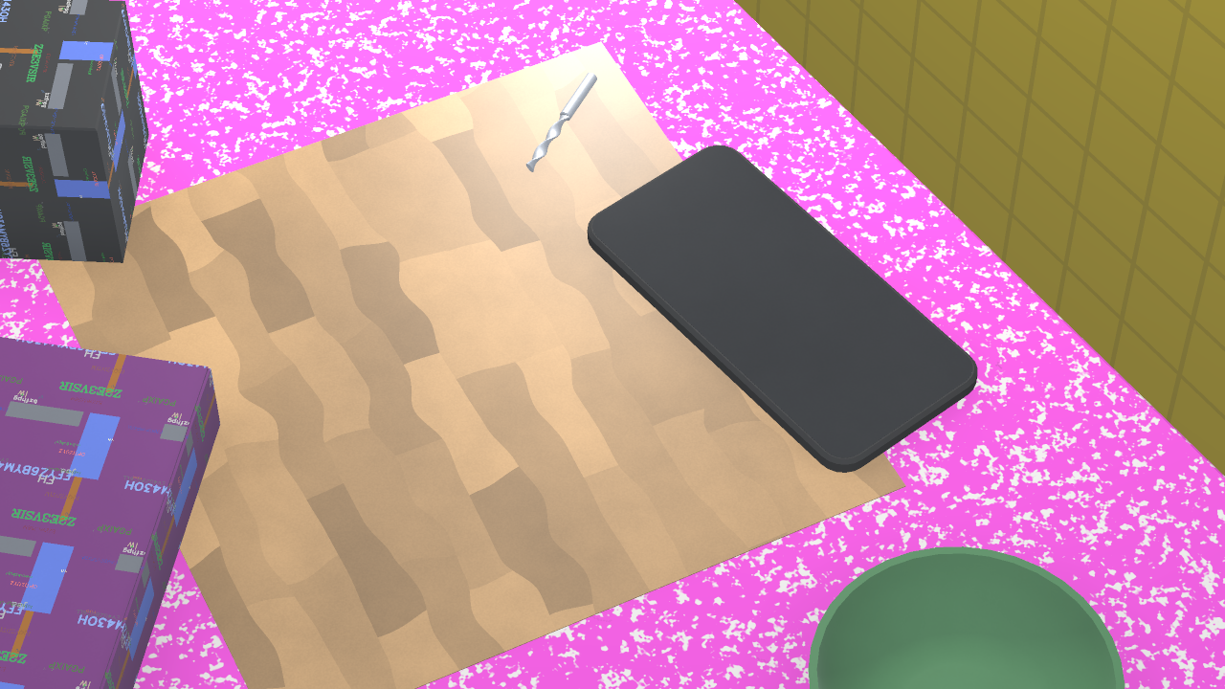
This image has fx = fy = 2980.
Looking at this photo, what's the depth of the phone at (783, 307) in mm? Roughly is fine. Answer in a sentence.
Seen from the camera, the phone at (783, 307) lies at a depth of 1154 millimeters.
From the camera, how far is the surface at (987, 425) in mm? Roughly is fine. Answer in a sentence.
From where the picture was taken, the surface at (987, 425) is about 1129 millimeters away.
Is it the case that the surface at (55, 360) lies farther from the camera than the surface at (1037, 282)? Answer yes or no.
no
If you measured straight from the surface at (863, 321) to the phone at (783, 307) with a ruler, what would you get in mm? Roughly is fine. Answer in a sentence.
Measured in 3D, the distance from the surface at (863, 321) to the phone at (783, 307) is 32 millimeters.
What's the distance from my viewpoint to the surface at (863, 321) in mm? Roughly is fine. Answer in a sentence.
In this image, the depth of the surface at (863, 321) is roughly 1150 millimeters.
